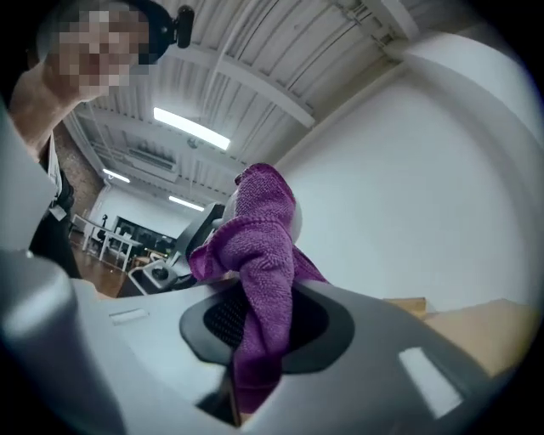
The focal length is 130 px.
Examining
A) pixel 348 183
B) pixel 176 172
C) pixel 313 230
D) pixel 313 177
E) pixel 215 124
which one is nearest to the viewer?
pixel 348 183

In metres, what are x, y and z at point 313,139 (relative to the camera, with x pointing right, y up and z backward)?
(0.503, 0.872, -1.384)

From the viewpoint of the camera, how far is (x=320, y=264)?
2.854ft

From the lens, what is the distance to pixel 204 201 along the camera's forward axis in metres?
3.99

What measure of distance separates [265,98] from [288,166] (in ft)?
3.10

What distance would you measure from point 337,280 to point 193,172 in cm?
346.2

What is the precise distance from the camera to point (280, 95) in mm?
1046

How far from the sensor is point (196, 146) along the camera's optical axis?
5.244 ft

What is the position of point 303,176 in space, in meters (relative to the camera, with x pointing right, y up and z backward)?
(0.367, 0.406, -1.395)

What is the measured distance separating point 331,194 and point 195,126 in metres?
1.64

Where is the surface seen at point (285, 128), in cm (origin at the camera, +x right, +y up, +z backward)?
(19.8, 119.7, -164.4)

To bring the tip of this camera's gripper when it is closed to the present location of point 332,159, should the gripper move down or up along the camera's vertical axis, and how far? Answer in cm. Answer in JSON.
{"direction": "up", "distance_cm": 54.4}

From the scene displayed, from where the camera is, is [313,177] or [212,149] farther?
[212,149]

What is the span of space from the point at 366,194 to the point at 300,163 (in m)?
0.96

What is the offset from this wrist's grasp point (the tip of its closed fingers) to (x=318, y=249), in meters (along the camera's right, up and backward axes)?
(0.373, -0.237, -0.838)

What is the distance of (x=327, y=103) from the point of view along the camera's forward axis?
114.3 cm

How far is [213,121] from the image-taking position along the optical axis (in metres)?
1.63

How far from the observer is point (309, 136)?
135.5 centimetres

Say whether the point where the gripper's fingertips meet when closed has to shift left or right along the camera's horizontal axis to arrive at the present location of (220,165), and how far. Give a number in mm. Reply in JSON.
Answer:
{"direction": "left", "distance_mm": 937}

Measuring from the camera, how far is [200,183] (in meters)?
3.30

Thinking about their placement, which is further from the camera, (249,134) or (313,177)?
(249,134)

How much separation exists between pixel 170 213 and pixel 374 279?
16.813ft

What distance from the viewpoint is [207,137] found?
53.07 inches

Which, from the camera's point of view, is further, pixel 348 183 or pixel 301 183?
pixel 301 183

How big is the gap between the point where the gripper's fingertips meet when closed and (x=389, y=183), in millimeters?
899

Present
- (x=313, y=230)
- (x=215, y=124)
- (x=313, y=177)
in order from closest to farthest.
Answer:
(x=313, y=230)
(x=313, y=177)
(x=215, y=124)

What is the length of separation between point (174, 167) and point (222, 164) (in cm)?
143.6
